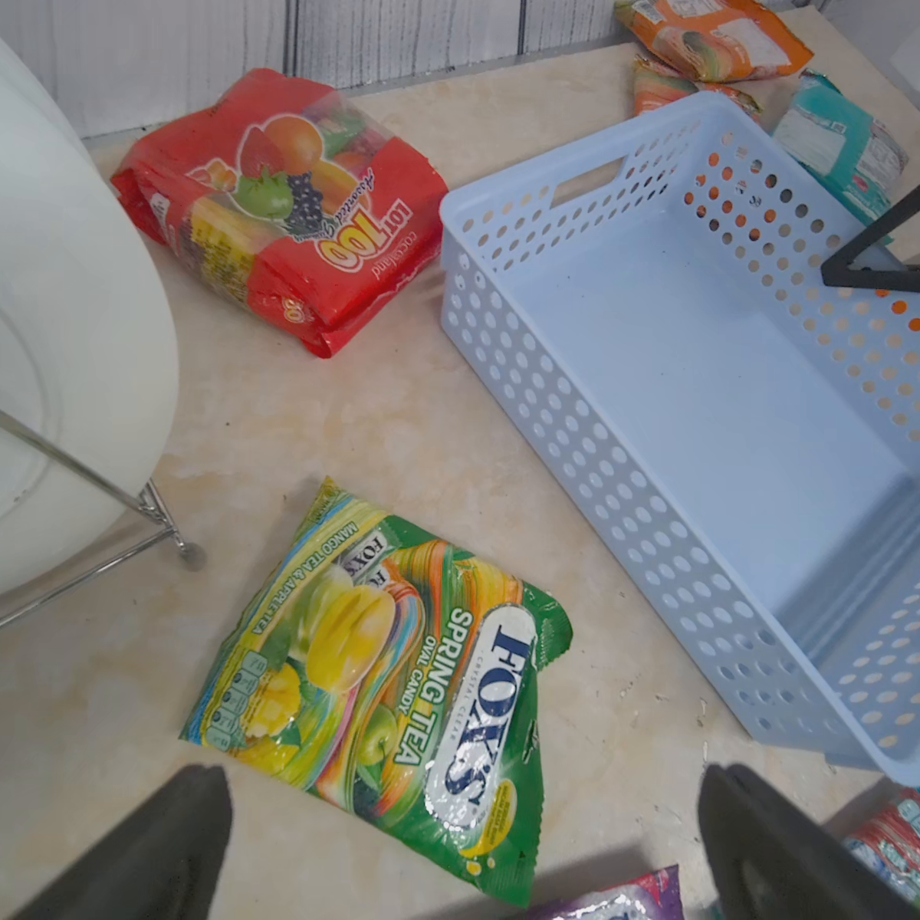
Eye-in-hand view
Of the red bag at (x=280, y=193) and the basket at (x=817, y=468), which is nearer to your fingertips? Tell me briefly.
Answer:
The nearer one: the red bag.
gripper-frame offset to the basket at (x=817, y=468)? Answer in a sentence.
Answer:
You'd move 249 mm right, 59 mm down and 251 mm forward.
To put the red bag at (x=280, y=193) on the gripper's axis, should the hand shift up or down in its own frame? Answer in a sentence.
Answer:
Move the gripper up.
